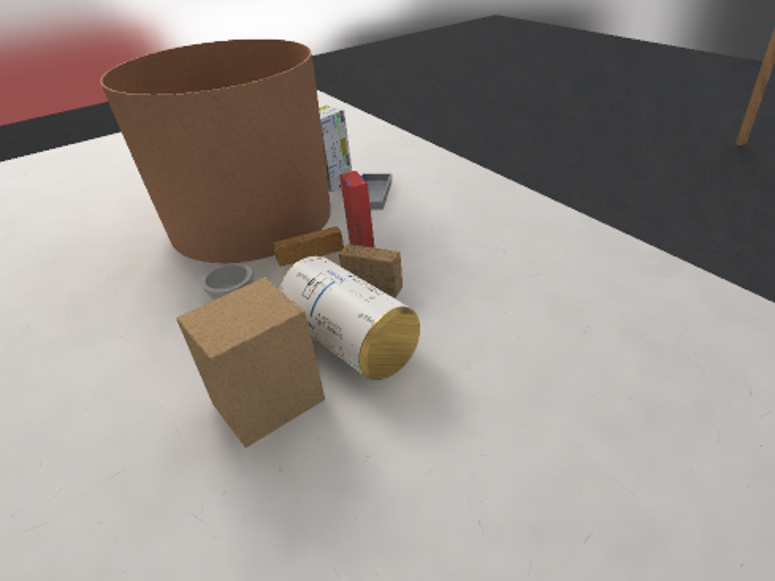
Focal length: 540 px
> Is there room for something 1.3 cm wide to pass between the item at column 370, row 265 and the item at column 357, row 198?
yes
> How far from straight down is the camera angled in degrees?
54°
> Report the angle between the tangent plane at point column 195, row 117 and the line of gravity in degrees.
1°
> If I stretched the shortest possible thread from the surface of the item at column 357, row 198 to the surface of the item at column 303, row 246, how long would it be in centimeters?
1.0 cm
